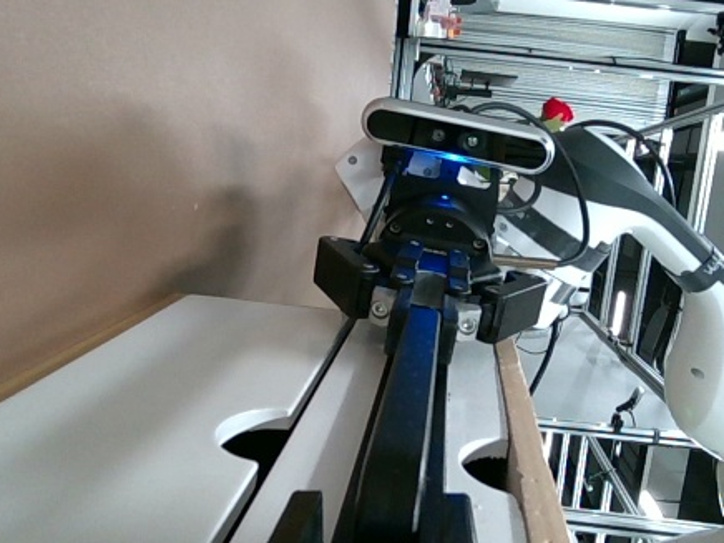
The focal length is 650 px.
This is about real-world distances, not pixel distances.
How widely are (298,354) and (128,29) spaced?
0.19m

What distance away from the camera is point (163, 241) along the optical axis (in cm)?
41.8

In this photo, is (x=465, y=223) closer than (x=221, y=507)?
No

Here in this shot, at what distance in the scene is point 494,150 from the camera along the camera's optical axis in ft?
1.16

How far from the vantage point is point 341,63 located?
900mm

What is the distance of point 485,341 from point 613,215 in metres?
0.22

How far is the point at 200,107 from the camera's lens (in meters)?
0.45

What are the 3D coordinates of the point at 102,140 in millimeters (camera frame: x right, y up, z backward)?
(-129, 66, -335)

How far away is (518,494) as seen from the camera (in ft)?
0.65

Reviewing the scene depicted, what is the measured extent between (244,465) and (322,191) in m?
0.69

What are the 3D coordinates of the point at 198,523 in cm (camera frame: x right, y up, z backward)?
(-4.6, -7.1, -18.3)

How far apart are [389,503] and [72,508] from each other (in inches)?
4.05

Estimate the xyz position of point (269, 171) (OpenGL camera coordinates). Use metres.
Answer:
(-0.086, 0.095, -0.626)

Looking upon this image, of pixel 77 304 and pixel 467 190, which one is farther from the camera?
pixel 467 190

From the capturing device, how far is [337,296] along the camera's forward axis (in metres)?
0.34

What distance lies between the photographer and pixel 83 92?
0.32 metres

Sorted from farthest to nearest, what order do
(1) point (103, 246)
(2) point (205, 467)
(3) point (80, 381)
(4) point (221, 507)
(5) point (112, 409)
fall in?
1. (1) point (103, 246)
2. (3) point (80, 381)
3. (5) point (112, 409)
4. (2) point (205, 467)
5. (4) point (221, 507)

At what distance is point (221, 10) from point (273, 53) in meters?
0.13

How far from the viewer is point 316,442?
22.3 cm

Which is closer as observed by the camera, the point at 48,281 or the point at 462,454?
the point at 462,454

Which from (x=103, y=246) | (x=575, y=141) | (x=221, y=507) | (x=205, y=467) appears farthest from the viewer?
(x=575, y=141)

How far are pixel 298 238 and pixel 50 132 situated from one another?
1.576 ft

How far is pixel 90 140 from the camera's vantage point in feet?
1.06
